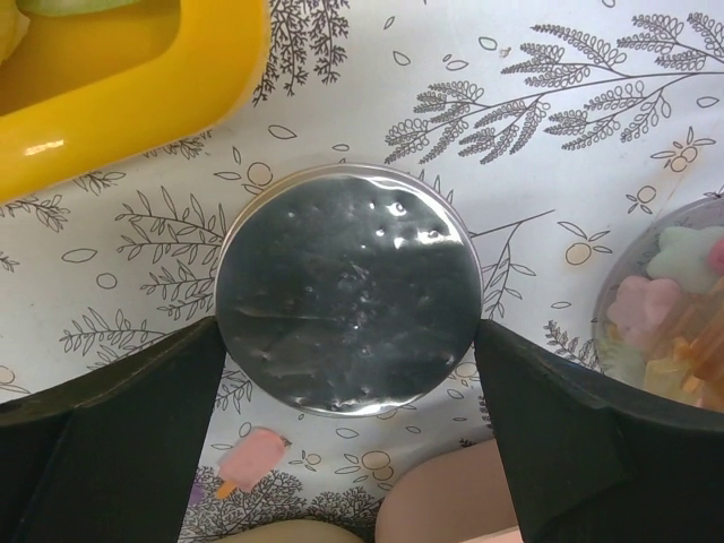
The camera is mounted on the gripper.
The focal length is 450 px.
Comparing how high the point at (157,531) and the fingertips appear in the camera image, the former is lower.
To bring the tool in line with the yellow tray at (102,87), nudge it left.
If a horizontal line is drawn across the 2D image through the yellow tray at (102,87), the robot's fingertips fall below it.
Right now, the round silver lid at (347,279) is 2.8 centimetres from the gripper tips.
